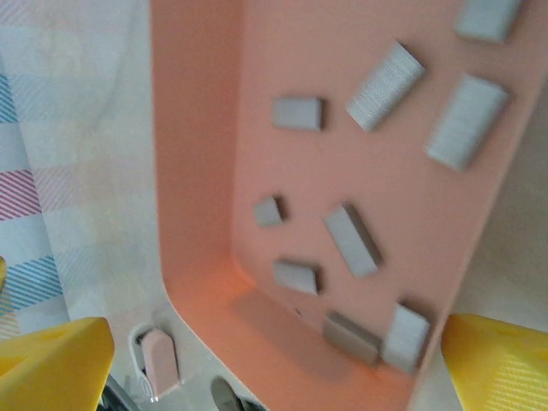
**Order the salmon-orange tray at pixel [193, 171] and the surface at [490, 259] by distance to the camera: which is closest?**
surface at [490, 259]

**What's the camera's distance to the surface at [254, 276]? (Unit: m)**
0.192

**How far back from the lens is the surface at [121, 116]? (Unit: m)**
0.273

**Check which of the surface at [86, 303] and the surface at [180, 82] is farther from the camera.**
surface at [86, 303]

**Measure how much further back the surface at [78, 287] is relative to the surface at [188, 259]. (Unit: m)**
0.349

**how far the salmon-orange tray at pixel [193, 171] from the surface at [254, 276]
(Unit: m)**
0.069

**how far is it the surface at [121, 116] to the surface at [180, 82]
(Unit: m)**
0.153

